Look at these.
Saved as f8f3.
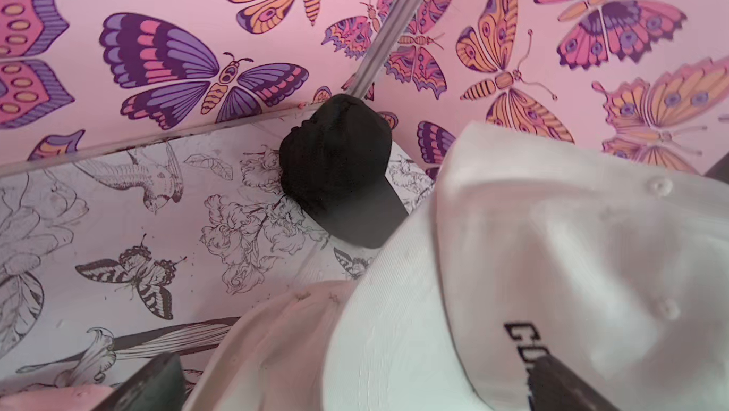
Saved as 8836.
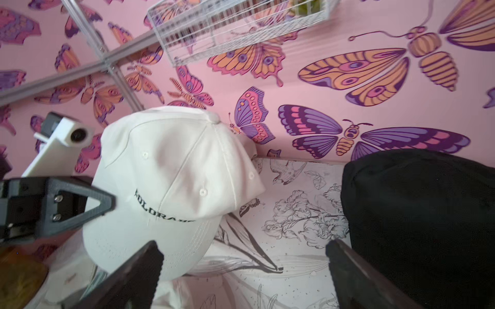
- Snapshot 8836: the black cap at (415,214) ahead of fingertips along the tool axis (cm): 9.9
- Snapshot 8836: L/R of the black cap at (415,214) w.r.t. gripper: right
